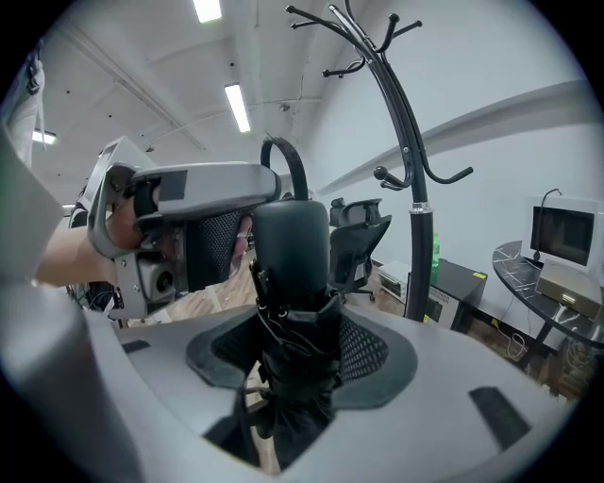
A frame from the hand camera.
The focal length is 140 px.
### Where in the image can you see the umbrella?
x=290, y=255

